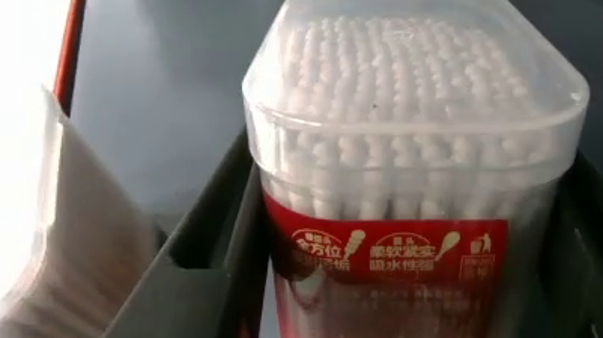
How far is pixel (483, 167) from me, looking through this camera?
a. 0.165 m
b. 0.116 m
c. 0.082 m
c.
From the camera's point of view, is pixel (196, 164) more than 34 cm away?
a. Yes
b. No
b.
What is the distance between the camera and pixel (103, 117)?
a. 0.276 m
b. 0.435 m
a.
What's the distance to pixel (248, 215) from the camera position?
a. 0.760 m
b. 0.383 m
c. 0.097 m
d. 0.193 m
c.
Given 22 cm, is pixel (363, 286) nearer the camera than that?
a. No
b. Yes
b.
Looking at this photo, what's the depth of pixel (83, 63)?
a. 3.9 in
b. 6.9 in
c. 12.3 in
c.
